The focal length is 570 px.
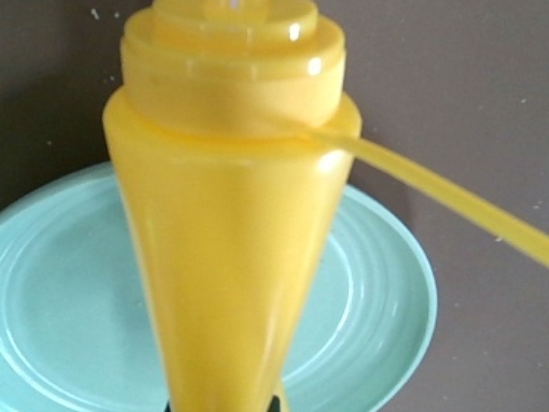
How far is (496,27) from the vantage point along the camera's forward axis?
0.633 ft

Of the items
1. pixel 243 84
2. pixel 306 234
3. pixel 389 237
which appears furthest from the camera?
pixel 389 237

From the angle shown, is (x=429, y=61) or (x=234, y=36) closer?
(x=234, y=36)

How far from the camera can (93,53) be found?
17.2 centimetres

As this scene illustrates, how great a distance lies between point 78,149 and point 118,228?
0.04m

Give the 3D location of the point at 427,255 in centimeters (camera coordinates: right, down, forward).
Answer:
(6.9, 2.2, 25.9)

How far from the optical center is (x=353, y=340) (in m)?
0.27

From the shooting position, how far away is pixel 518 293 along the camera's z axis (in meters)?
0.29

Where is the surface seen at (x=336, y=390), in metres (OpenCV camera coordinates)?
(0.031, 0.093, 0.285)

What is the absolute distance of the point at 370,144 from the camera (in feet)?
0.68

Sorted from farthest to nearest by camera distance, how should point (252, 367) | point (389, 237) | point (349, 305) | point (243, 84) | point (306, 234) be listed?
point (349, 305) → point (389, 237) → point (306, 234) → point (243, 84) → point (252, 367)

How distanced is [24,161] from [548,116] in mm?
192

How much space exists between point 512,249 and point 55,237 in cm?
20.1

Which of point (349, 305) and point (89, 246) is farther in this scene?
point (349, 305)

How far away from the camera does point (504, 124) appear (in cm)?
21.9

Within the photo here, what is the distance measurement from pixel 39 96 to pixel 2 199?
44 millimetres

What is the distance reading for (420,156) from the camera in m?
0.22

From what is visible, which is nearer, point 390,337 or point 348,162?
point 348,162

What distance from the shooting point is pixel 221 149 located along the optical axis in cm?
15.3

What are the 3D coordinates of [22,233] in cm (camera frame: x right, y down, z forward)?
(-8.8, 1.0, 19.7)

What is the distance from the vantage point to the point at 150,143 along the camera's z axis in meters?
0.15

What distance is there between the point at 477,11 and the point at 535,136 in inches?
2.50

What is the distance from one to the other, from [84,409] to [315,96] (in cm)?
18.9
